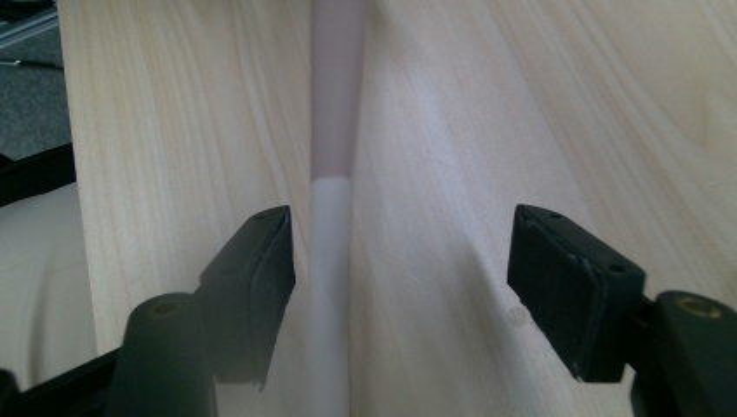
Q1. which one is more distant the point at (473, 287) or the point at (412, 21)
Reply in plain English.
A1. The point at (412, 21) is the farther one.

Q2. Estimate the camera's range to the point at (278, 146). Reply in plain English.
A2. 15.4 cm or so.

Q3. please estimate depth for the point at (558, 205)
Reply in plain English.
A3. I'd estimate 13.9 cm.

Q4. I need to know if the point at (398, 129) is closer than 8 cm to the camera.
A4. No.

Q5. What distance separates the point at (132, 261) from the camera? Reply in plain English.
A5. 14.8 cm, roughly.

Q6. does the camera sit more than 6 cm from the point at (560, 65)
A6. Yes.

